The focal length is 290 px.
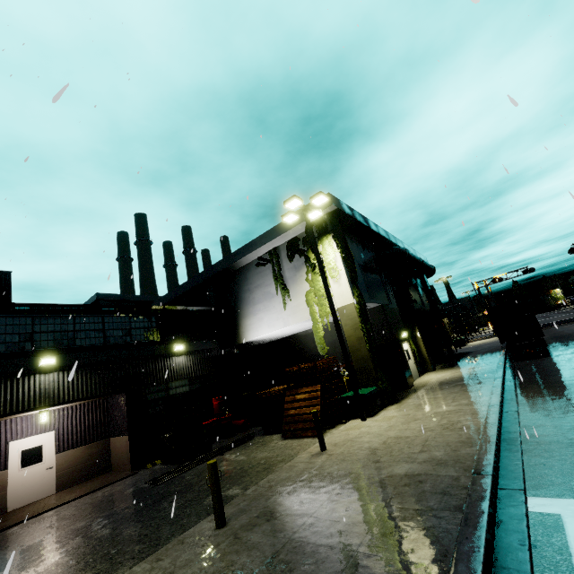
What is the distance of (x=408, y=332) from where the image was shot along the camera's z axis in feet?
67.8

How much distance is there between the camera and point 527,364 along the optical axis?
16234mm

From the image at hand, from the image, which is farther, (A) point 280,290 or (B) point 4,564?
(A) point 280,290

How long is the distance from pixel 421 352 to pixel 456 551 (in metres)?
19.3

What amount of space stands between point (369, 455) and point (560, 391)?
7746mm

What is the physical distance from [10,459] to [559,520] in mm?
17090

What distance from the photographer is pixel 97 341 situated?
13.6 meters

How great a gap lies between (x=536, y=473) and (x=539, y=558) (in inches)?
94.3

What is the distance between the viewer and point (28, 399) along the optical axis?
36.1 ft

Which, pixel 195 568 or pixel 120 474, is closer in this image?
pixel 195 568

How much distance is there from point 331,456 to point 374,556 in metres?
4.54

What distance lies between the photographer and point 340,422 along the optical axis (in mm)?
12484

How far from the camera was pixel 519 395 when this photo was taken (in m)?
10.7

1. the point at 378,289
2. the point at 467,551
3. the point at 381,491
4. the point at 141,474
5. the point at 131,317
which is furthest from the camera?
the point at 378,289

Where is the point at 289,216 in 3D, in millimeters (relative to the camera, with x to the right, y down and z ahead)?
(111, -3494, 14242)

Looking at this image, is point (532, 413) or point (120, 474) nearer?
point (532, 413)

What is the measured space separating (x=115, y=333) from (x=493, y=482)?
15395 millimetres

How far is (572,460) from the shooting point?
5570mm

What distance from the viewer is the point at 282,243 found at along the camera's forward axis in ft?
58.1

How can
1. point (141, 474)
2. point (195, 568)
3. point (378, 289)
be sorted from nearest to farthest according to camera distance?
point (195, 568) < point (141, 474) < point (378, 289)

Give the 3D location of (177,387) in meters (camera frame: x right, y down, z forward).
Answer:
(-6.06, 5.52, 15.83)

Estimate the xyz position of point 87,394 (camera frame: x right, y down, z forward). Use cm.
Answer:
(-869, 467, 1250)

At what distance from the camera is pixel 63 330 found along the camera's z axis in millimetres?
12742
